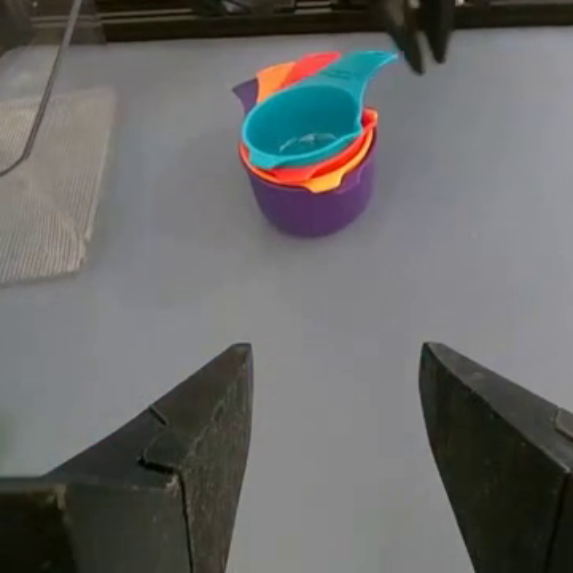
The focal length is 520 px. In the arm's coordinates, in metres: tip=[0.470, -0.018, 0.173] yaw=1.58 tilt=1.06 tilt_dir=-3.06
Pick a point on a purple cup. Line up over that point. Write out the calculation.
Purple cup: at (307, 214)
Where the gripper would land: (364, 556)
Offset right in the picture ≈ -0.020 m
Offset up in the picture ≈ 0.182 m
Picture right, in the arm's axes = (cos(yaw), sin(yaw)) = (cos(1.58), sin(1.58)) = (-0.009, 1.000)
Picture up, in the arm's axes = (-sin(yaw), cos(yaw)) = (-1.000, -0.009)
Move = offset right × picture right + offset up × picture up = -0.020 × (-0.009, 1.000) + 0.182 × (-1.000, -0.009) = (-0.182, -0.022) m
Goal = tip + move = (0.470, -0.018) + (-0.182, -0.022) = (0.288, -0.040) m
Length of the move = √((-0.182)² + (-0.022)²) = 0.183 m
Lined up before moving (within 0.02 m)? 0.183 ≥ 0.02, so no
